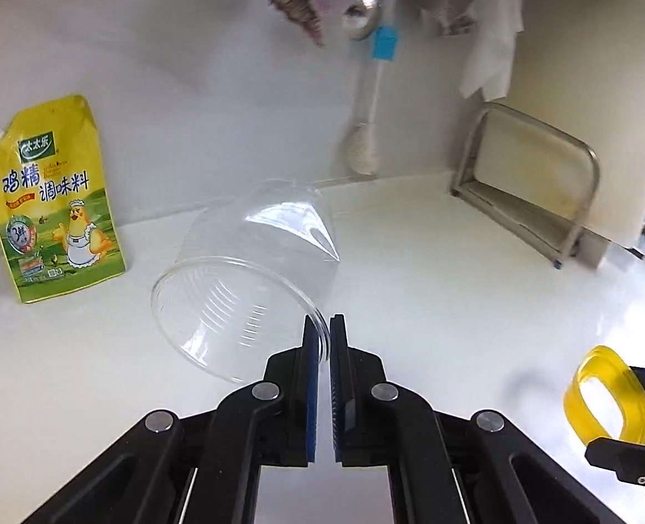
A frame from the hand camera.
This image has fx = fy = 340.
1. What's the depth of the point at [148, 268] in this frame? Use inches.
12.1 in
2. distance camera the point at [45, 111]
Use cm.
19.8 cm
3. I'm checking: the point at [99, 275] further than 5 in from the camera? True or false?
true
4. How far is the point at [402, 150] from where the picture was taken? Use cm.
43.8 cm
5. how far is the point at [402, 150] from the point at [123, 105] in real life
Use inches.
13.7 in
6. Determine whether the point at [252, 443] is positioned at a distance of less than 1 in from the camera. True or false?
false
